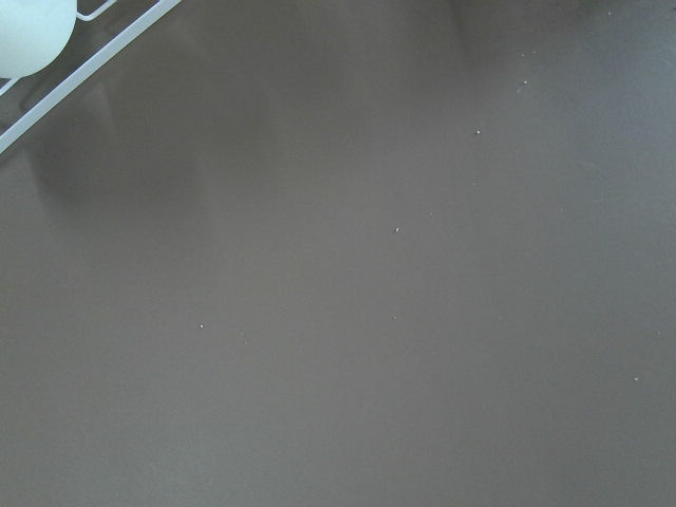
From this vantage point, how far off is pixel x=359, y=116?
~35.6 cm
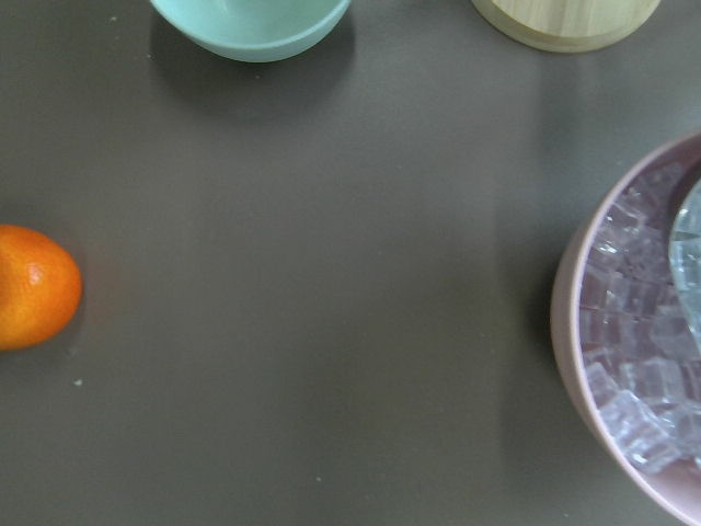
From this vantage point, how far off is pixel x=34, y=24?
~34.1 cm
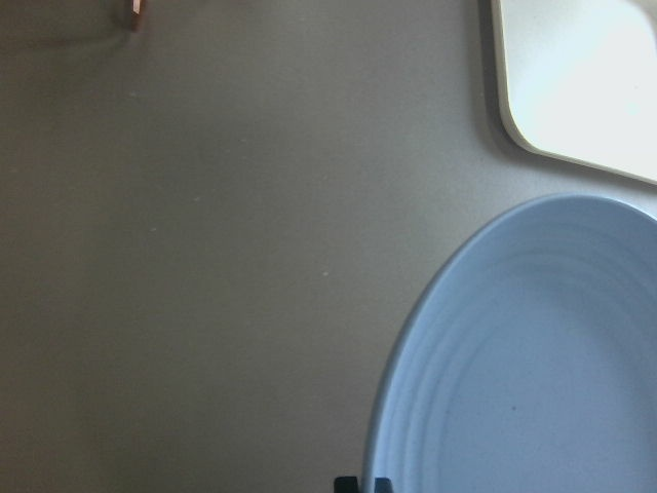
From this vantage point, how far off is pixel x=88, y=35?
~24.5 cm
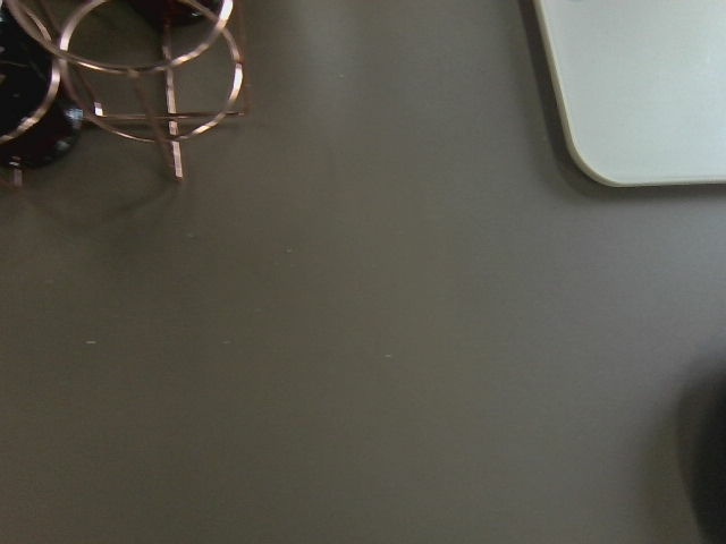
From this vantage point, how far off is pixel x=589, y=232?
~36.6 cm
